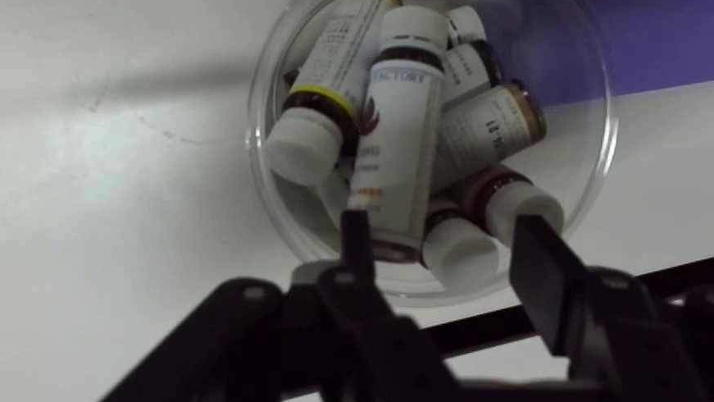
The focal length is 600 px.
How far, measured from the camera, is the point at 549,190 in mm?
278

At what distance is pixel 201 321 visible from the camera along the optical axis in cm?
10.9

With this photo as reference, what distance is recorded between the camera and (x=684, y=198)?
296 millimetres

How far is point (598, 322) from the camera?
10.9 cm

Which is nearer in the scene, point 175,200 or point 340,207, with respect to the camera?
point 340,207

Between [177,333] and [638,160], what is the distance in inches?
9.72

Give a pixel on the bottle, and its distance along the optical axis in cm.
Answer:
(395, 132), 18.0 cm

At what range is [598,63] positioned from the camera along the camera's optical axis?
0.874 ft

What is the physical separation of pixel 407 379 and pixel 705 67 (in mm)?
256

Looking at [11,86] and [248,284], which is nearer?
[248,284]

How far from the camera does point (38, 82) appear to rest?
0.739 feet

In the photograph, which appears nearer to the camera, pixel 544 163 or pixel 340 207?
pixel 340 207

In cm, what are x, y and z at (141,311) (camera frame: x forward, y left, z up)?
(26.0, 9.4, -4.8)

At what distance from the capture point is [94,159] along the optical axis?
23.8cm

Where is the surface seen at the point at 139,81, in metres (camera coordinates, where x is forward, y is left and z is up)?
(0.233, 0.086, 0.047)

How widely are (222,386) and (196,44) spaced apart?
0.555 feet

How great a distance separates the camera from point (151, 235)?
25.1 cm

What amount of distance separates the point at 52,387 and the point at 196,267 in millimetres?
83

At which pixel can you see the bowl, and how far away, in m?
(599, 170), 0.281 m
